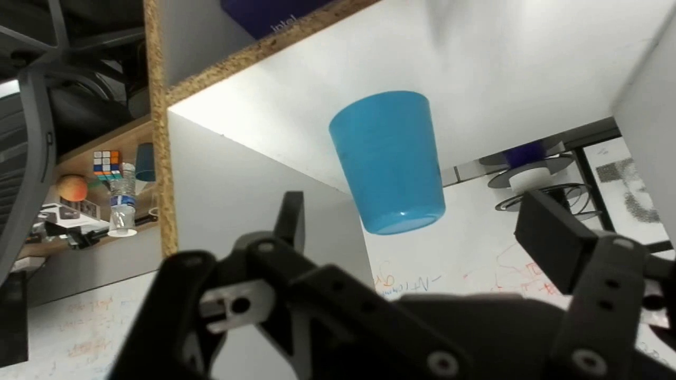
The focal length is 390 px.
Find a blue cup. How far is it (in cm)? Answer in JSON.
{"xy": [391, 163], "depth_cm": 27.5}
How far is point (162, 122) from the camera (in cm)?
23.9
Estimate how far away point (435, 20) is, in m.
0.21
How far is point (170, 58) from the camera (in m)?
0.25
